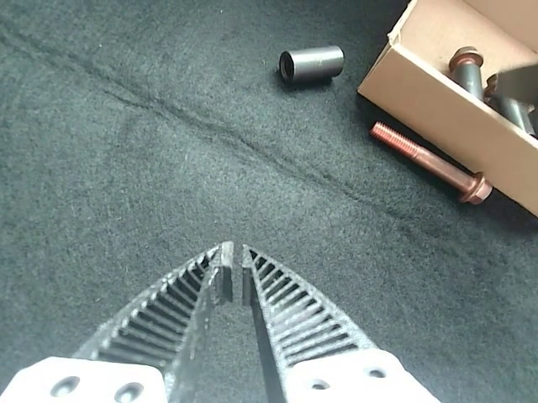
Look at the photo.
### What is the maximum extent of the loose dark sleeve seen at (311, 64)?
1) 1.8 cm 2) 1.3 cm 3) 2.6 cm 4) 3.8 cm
4

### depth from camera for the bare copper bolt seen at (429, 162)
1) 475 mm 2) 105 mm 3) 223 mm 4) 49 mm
3

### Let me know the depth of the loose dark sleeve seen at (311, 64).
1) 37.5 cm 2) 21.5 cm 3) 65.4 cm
2

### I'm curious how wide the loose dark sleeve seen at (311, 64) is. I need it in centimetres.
2.0 cm

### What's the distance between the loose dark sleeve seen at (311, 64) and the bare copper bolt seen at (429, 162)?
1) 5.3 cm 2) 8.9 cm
2

